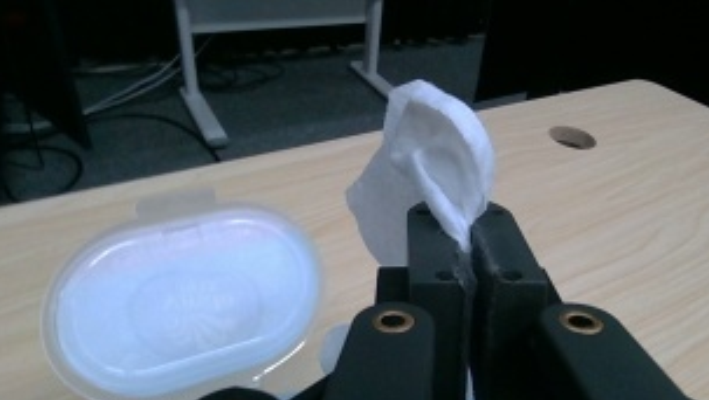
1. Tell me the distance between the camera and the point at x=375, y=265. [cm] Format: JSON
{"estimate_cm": 34.1}
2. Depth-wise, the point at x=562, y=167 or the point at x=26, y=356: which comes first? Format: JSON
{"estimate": "point at x=26, y=356"}
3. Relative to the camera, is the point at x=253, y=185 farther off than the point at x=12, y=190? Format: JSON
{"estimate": false}
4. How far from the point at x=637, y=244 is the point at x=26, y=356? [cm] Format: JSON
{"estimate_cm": 40.1}
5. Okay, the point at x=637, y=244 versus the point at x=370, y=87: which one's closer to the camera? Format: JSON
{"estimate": "point at x=637, y=244"}
